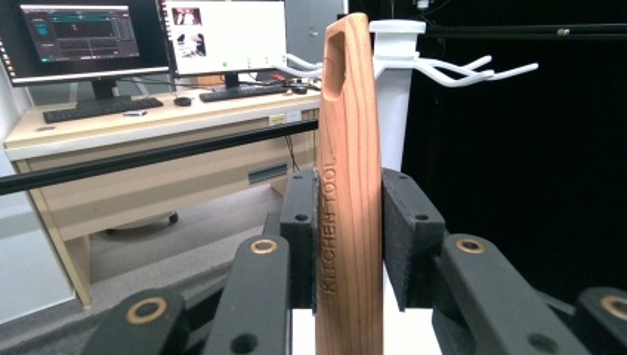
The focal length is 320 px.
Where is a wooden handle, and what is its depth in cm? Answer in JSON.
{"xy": [349, 317], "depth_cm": 9.1}
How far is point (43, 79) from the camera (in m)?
1.313
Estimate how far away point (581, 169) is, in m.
0.968
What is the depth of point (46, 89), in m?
1.560
